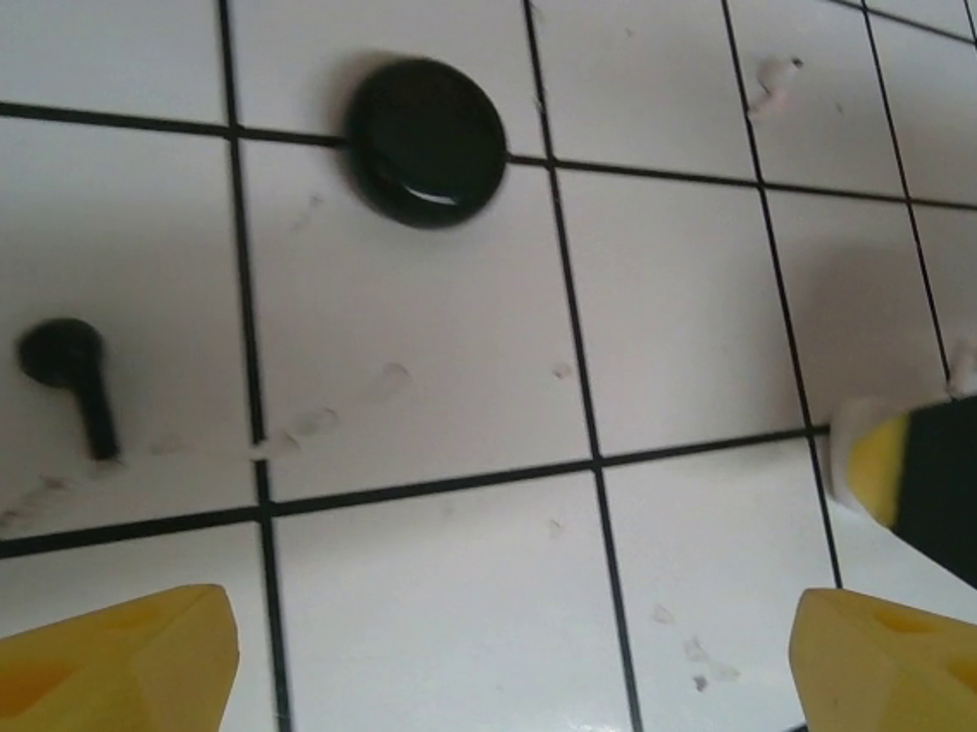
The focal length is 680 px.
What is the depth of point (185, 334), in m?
0.17
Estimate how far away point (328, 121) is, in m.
0.19
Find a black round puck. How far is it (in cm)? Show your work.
Pixel: (426, 140)
Endpoints: (407, 56), (441, 227)
Size in pixels = √((441 - 407)² + (227 - 56)²) = 174 px
Real size ≈ 4.8 cm
Distance from the camera = focal length · real size / size in pixels = 680 · 4.8 / 174 = 18.8 cm
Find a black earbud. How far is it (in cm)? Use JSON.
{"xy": [69, 378], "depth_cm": 14.6}
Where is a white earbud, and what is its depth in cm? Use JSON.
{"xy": [774, 80], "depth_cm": 28.8}
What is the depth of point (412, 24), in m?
0.21
